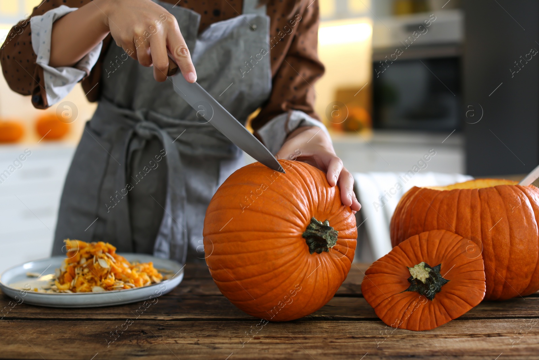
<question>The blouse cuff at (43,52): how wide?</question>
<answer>13.8 cm</answer>
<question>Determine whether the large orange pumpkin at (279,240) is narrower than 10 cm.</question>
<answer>no</answer>
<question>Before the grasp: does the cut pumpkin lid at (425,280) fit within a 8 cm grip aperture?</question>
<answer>no</answer>
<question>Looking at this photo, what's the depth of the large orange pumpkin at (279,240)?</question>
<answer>78.8 cm</answer>
